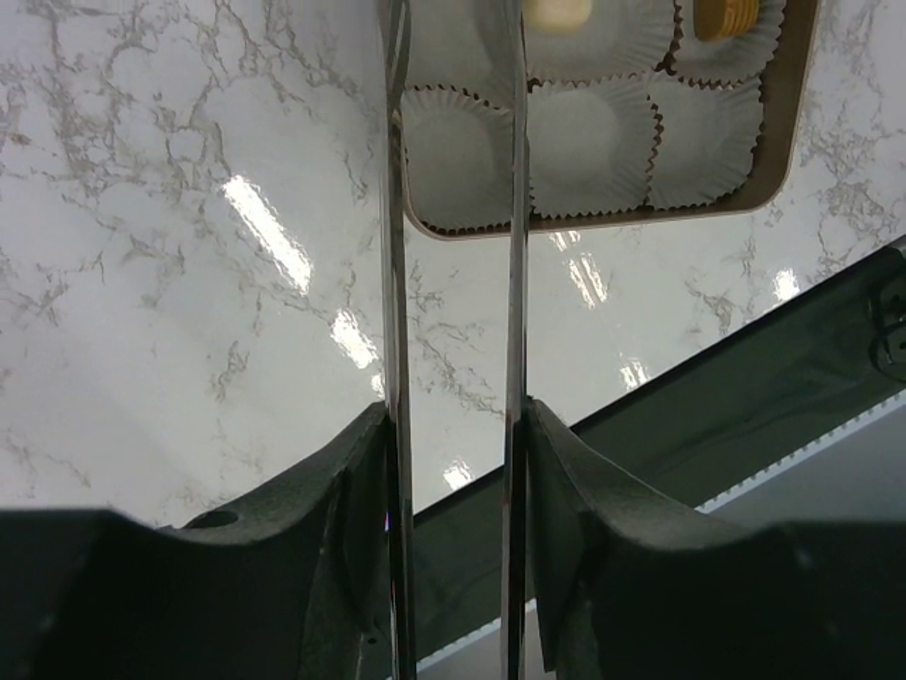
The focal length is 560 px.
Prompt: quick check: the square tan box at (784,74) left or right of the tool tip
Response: right

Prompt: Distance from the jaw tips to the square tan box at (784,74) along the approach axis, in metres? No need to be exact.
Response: 0.18

